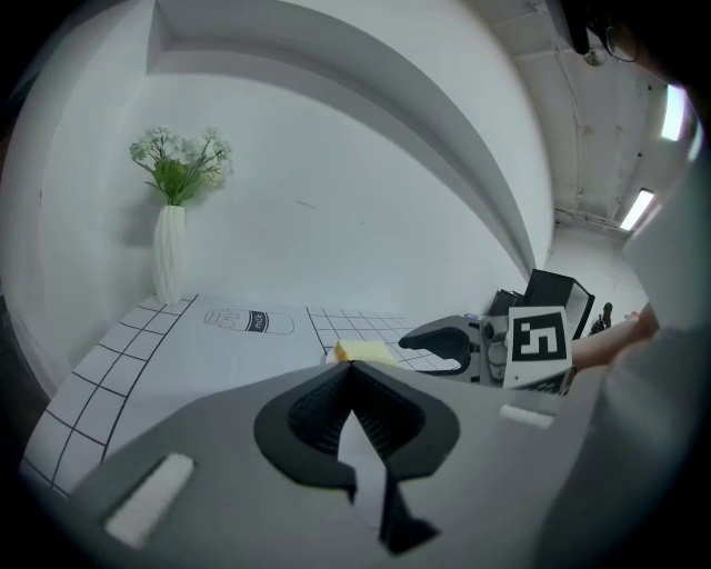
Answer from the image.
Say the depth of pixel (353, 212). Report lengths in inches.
Approx. 18.0 inches

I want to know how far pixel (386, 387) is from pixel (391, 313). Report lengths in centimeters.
Approx. 59.6 centimeters

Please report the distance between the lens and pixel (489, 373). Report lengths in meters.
Approx. 0.138 meters

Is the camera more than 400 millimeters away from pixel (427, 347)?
Nope

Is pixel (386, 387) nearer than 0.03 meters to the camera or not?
Nope

